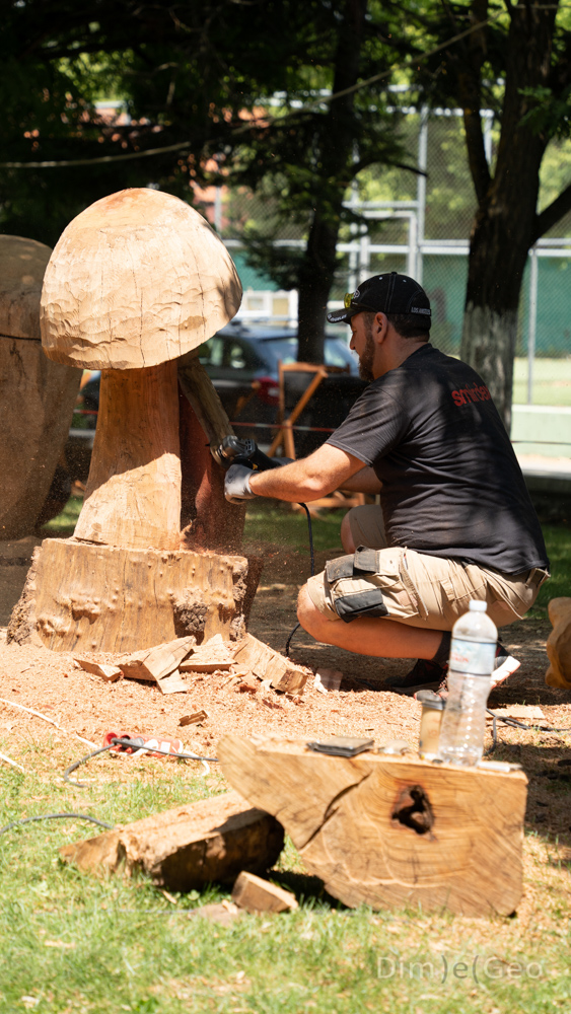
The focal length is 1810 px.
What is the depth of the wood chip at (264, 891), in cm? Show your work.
Endpoints: (235, 880), (296, 907)
True size ≈ 14.3 cm
Size in pixels = √((296 − 235)² + (907 − 880)²) = 67 px
Depth = focal length × true size ÷ size in pixels = 1810 × 14.3 ÷ 67 = 386.3 cm
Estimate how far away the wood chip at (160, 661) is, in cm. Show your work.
Endpoints: (116, 664), (196, 640)
True size ≈ 31.5 cm
Size in pixels = √((196 − 116)² + (664 − 640)²) = 84 px
Depth = focal length × true size ÷ size in pixels = 1810 × 31.5 ÷ 84 = 678.8 cm
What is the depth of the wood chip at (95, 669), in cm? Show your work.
Endpoints: (74, 661), (123, 675)
True size ≈ 19.1 cm
Size in pixels = √((123 − 74)² + (675 − 661)²) = 51 px
Depth = focal length × true size ÷ size in pixels = 1810 × 19.1 ÷ 51 = 677.9 cm
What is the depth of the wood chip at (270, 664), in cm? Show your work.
Endpoints: (236, 646), (303, 688)
True size ≈ 30.4 cm
Size in pixels = √((303 − 236)² + (688 − 646)²) = 79 px
Depth = focal length × true size ÷ size in pixels = 1810 × 30.4 ÷ 79 = 696.5 cm
